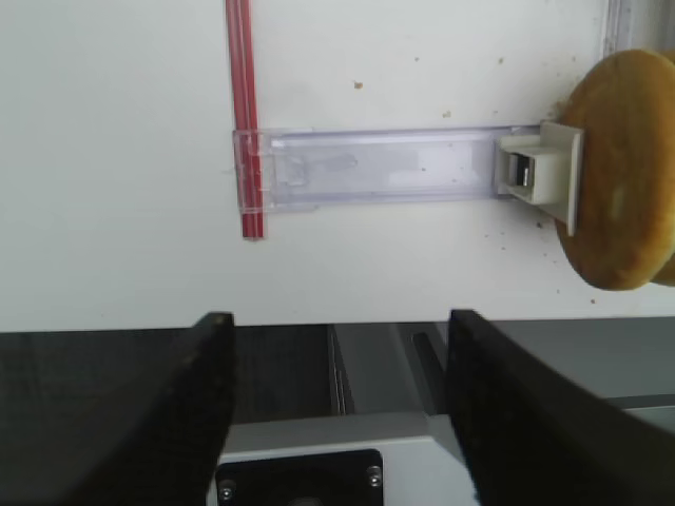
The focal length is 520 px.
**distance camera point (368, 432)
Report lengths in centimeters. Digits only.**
26.7

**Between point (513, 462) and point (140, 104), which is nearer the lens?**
point (513, 462)

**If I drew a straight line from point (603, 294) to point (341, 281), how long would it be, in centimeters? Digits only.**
13.6

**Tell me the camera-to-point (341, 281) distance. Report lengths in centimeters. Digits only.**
26.3

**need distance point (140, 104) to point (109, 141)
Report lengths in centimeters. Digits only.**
2.3

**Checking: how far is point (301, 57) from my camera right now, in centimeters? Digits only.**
23.2

